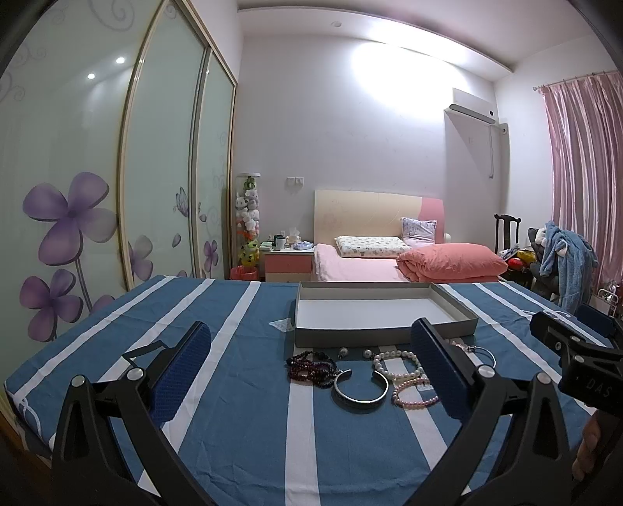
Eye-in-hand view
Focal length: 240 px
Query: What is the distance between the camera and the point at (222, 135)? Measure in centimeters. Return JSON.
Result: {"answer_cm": 197.0}
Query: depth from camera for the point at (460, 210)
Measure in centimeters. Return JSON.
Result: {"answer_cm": 246.2}
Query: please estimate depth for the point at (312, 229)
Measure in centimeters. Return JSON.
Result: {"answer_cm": 245.2}
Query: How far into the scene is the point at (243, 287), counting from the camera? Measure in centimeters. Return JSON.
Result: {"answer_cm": 56.8}
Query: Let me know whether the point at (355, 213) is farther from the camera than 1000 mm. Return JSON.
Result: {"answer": true}
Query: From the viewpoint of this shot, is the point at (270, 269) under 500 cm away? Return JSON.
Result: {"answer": true}
